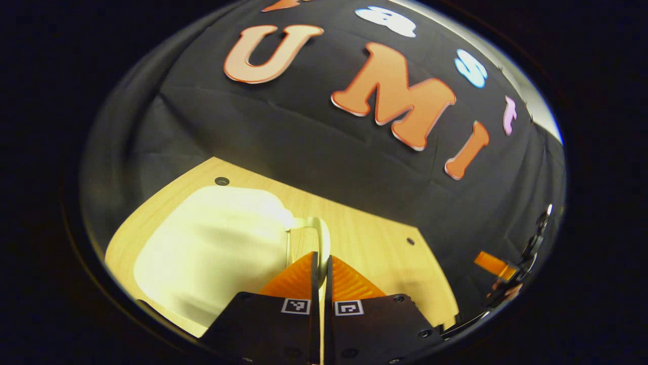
> Does point [216, 106] fall at a range of less than 100 cm from the camera?
yes
> How much distance separates the camera from point [402, 264]? Reply in plain English.
Looks like 51.6 cm.
> camera distance: point [398, 271] less than point [439, 180]?
yes
> Camera-to-point [381, 276] range? Reply in plain English.
Somewhere near 43.7 cm.
> Depth reading at point [213, 119]? Reply in plain English.
About 48.8 cm.
